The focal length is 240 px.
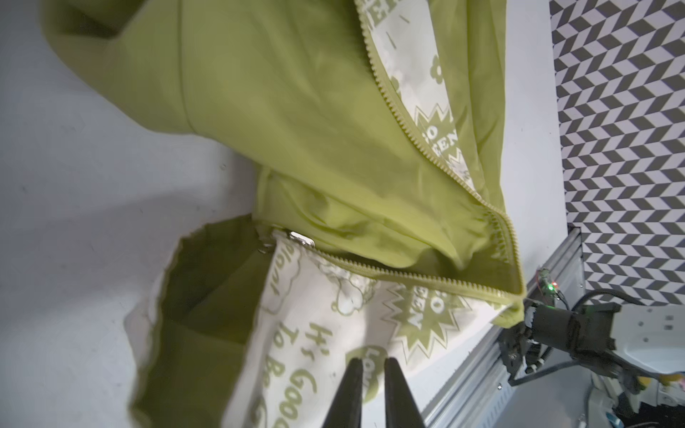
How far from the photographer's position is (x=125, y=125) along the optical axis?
0.446 feet

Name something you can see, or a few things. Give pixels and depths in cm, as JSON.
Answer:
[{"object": "zipper teeth", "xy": [404, 126], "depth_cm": 16.3}]

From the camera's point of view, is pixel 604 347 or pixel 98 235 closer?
pixel 98 235

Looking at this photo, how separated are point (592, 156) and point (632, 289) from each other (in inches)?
12.45

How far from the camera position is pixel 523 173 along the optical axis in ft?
1.385

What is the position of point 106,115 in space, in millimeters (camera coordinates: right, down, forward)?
(-139, -58, 131)

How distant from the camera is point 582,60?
1.462 ft

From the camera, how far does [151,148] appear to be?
0.470 feet

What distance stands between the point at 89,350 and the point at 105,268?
1.64 inches

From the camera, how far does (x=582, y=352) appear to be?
320 millimetres

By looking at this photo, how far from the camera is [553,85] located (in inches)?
18.88

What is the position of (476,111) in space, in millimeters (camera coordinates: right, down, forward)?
(134, -127, 278)

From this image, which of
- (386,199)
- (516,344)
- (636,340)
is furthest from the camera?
(516,344)

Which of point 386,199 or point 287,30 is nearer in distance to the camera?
point 287,30

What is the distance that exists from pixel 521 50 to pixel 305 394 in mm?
540

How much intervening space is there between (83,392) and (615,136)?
76.8 cm

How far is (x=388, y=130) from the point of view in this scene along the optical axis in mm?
159

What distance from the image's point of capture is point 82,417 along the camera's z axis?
12.9 centimetres
